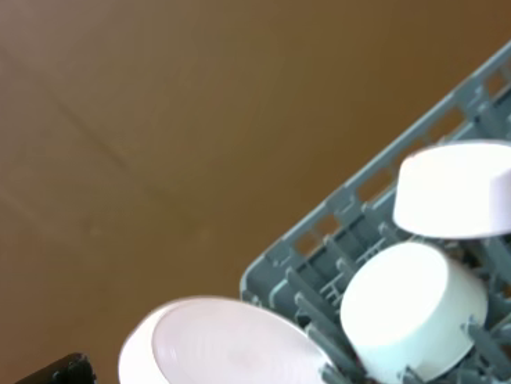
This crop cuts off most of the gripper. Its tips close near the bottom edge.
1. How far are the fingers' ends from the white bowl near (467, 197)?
26.5 centimetres.
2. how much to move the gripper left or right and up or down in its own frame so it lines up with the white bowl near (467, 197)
11.5 centimetres to the right / 5.3 centimetres down.
